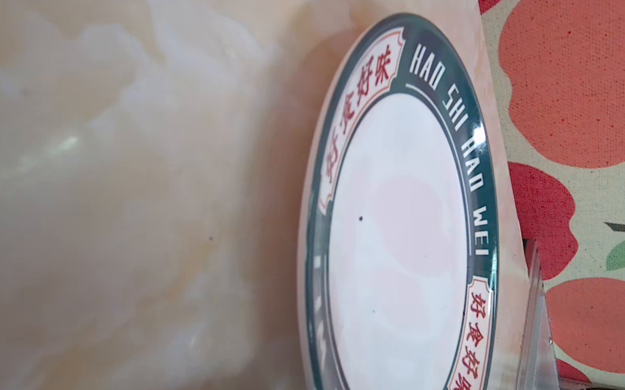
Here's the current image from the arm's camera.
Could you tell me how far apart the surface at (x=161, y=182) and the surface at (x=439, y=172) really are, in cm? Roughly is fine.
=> 14 centimeters
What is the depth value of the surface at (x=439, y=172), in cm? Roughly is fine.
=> 18 centimeters
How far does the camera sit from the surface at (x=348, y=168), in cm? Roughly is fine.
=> 12 centimeters
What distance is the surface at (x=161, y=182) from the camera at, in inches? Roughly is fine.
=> 3 inches
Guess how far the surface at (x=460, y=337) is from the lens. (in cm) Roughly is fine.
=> 19 centimeters
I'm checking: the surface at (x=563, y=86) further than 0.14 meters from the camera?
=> yes
